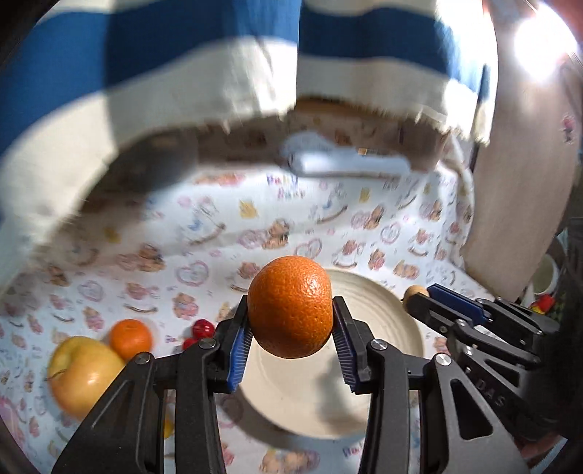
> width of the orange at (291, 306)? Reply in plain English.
The orange at (291, 306) is roughly 0.038m across.
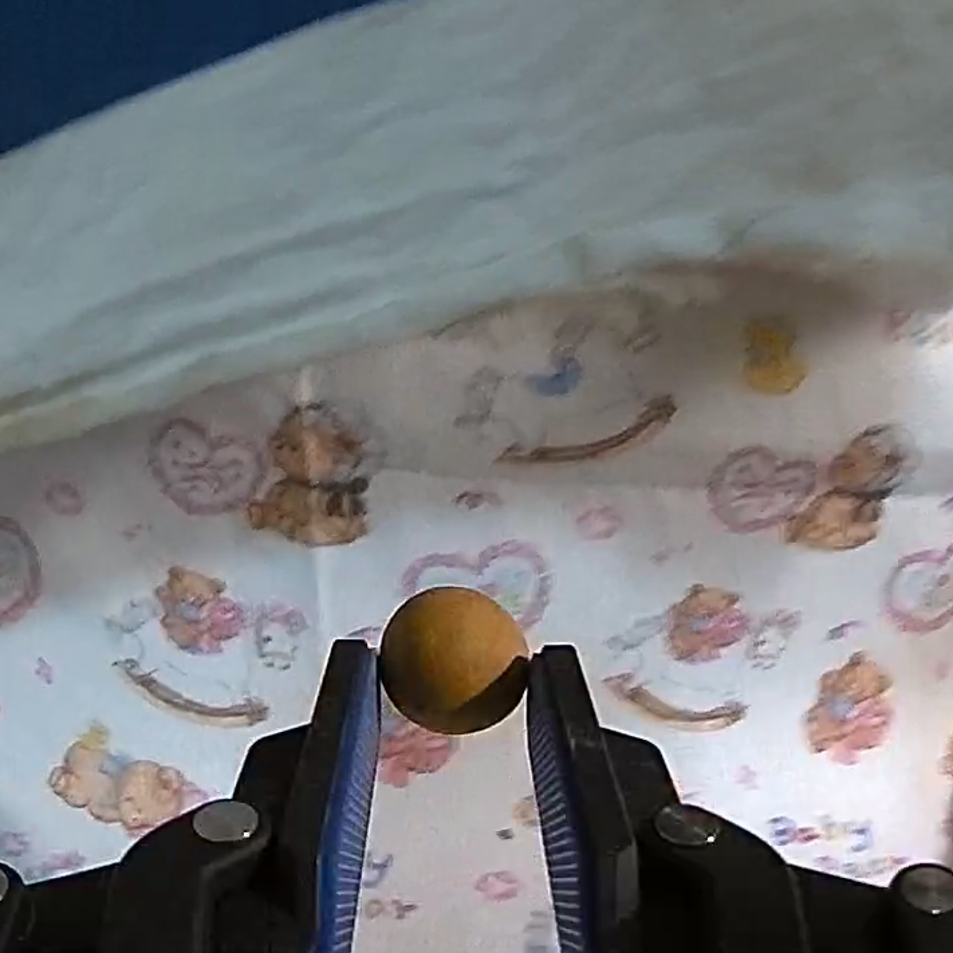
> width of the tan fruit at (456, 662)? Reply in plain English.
The tan fruit at (456, 662) is roughly 0.022m across.
